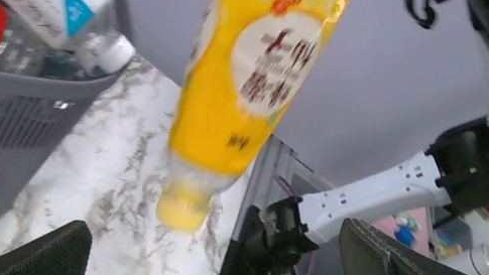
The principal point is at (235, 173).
Where is the white label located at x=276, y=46 located with respect to the camera? Answer as x, y, z in millimetres, with axes x right, y down, z forward. (20, -59, 204)
